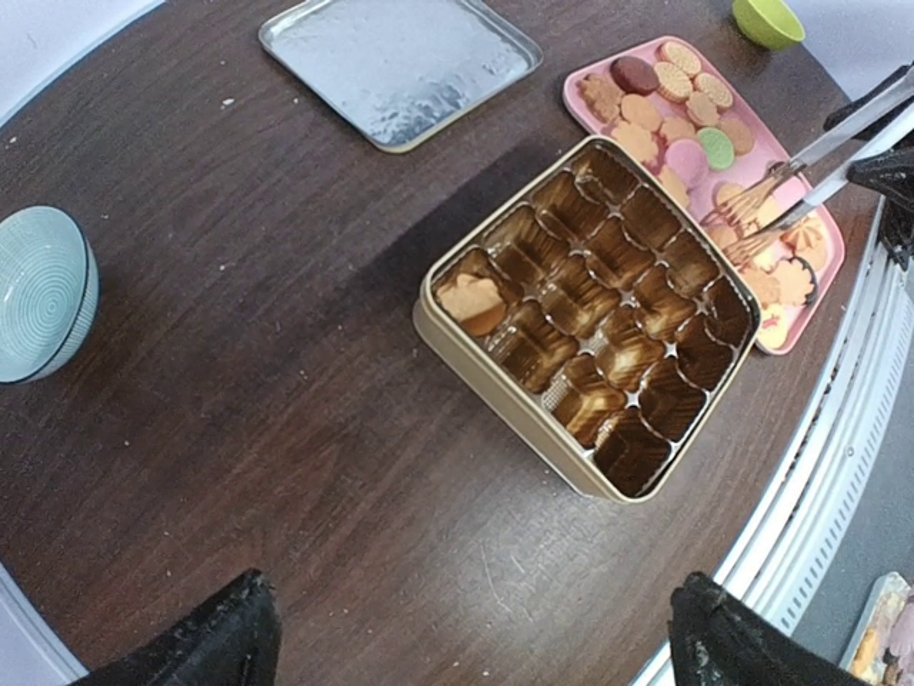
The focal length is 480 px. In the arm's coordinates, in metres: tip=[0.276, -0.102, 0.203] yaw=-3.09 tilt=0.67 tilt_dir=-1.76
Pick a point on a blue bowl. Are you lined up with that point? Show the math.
Blue bowl: pixel (49, 339)
Spot straight below the gripper: (412, 513)
Offset right in the image ≈ -0.222 m
Offset up in the image ≈ 0.084 m
Image right, in the arm's axes = (cos(yaw), sin(yaw)) = (cos(-3.09), sin(-3.09)) = (-0.999, -0.052)
Image up, in the arm's axes = (-sin(yaw), cos(yaw)) = (0.052, -0.999)
Move = offset right × image right + offset up × image up = -0.222 × (-0.999, -0.052) + 0.084 × (0.052, -0.999) = (0.226, -0.072) m
Target = tip + move = (0.276, -0.102) + (0.226, -0.072) = (0.502, -0.174) m
Length of the move = √(0.226² + (-0.072)²) = 0.237 m
Lined up (within 0.02 m)? 0.237 ≥ 0.02, so no
